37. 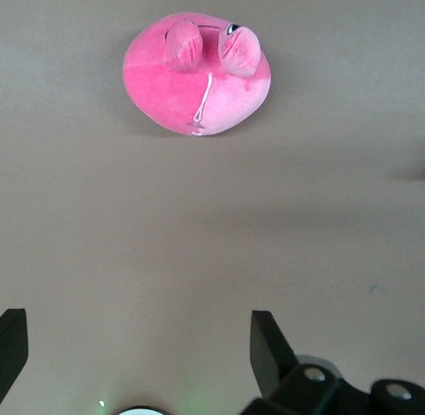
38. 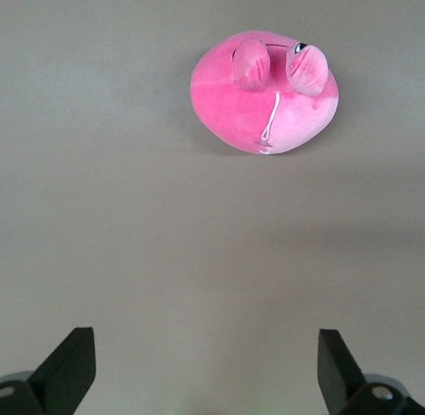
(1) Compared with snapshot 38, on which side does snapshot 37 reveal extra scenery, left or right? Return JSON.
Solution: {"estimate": "right"}
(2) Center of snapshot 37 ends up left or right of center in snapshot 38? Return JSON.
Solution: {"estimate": "right"}
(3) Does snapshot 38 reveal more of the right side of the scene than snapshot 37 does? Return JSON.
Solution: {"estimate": "no"}
